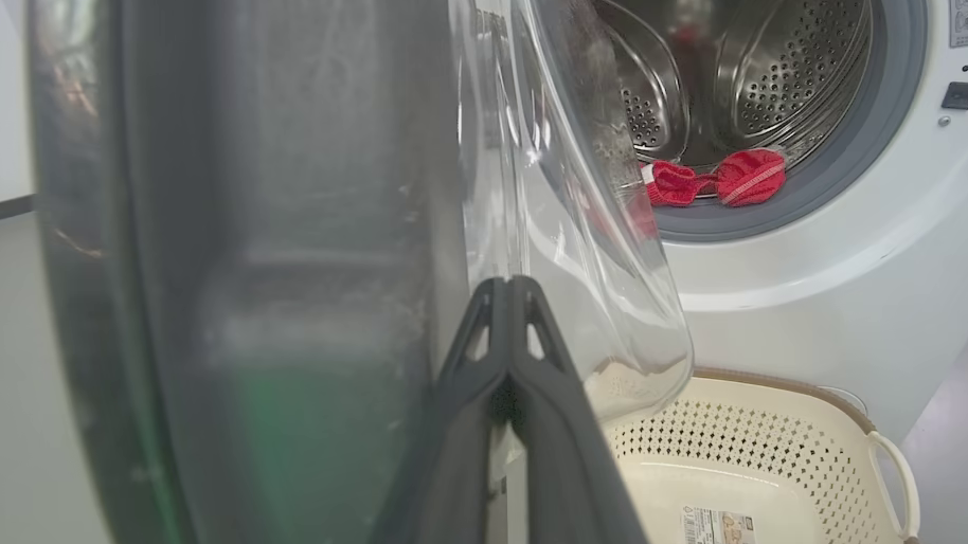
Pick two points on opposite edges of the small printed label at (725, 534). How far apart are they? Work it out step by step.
Physical span ≈ 8.2 cm
Edges: (683, 527), (755, 539)
Span in pixels = √((755 − 683)² + (539 − 527)²) = 73 px
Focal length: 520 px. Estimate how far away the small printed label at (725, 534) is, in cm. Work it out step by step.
Depth = focal length × physical span / span in pixels = 520 × 8.2 / 73 = 58.4 cm
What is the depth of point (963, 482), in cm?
63.9
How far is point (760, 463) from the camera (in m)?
0.639
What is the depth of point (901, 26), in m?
0.385
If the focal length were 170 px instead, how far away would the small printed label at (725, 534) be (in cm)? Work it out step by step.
Depth = focal length × physical span / span in pixels = 170 × 8.2 / 73 = 19.1 cm
